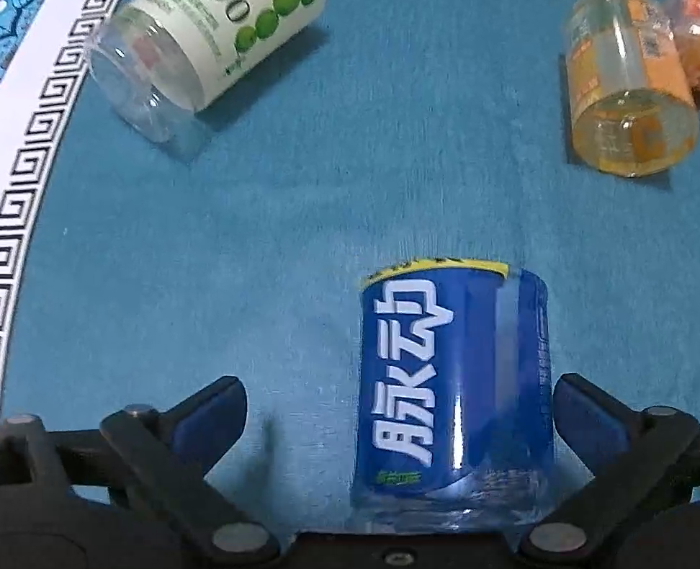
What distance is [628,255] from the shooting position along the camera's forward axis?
8.69 inches

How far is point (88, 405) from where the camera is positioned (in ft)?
0.65

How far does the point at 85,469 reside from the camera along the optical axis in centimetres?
9.0

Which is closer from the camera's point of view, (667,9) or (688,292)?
(688,292)

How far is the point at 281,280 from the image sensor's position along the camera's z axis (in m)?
0.22

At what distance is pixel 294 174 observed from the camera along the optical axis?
0.23m

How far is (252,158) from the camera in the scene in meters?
0.24

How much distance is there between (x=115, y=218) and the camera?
226 millimetres

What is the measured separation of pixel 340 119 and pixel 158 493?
8.07 inches

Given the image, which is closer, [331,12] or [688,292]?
[688,292]

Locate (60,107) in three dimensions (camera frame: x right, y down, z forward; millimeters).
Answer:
(-159, -93, 250)

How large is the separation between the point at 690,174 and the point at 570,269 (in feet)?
0.33

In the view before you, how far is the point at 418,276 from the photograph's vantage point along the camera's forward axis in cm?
14.8

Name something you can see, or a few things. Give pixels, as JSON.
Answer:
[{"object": "blue-labelled clear cup", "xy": [456, 388]}]

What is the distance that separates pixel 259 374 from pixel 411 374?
82mm

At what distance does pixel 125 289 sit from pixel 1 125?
139 millimetres

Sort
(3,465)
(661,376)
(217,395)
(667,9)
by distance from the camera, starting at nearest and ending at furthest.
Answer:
(3,465) < (217,395) < (661,376) < (667,9)

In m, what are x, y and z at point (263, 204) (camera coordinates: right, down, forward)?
(-0.037, -0.034, 0.229)
